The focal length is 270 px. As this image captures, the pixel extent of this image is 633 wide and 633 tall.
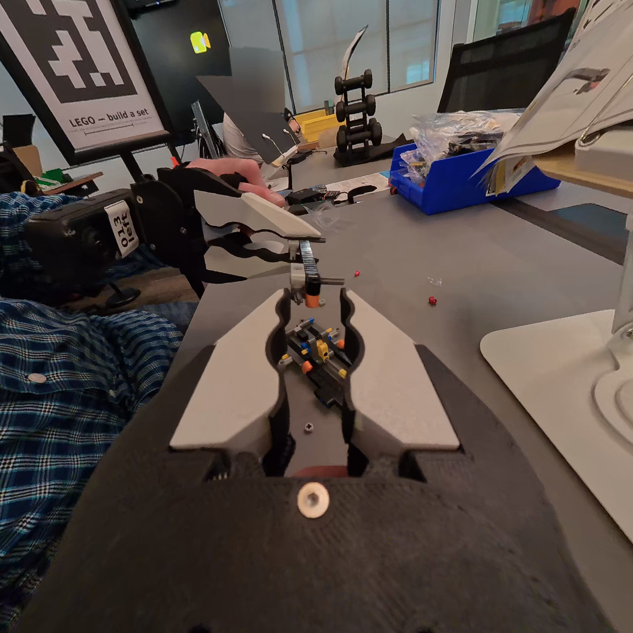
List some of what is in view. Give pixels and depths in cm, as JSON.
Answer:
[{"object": "blue parts bin", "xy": [445, 185], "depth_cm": 50.0}]

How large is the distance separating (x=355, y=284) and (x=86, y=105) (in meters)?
0.630

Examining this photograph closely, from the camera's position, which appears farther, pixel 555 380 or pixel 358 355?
pixel 555 380

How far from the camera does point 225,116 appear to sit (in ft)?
6.442

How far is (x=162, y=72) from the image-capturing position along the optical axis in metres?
2.803

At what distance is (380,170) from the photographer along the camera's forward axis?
0.964 meters

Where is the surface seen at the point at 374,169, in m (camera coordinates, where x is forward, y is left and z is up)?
(1.007, -0.221, 0.558)

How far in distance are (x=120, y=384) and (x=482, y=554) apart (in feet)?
1.149

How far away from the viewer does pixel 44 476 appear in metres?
0.196

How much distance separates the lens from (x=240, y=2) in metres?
3.458

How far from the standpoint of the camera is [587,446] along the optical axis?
0.610 feet

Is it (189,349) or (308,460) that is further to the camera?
(189,349)

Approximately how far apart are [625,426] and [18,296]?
60.2cm

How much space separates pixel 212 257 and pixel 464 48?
161.8cm

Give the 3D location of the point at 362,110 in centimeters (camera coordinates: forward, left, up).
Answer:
(106.7, -18.3, 82.7)

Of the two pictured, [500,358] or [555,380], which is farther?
[500,358]

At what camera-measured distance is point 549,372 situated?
234 mm

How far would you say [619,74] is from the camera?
168 mm
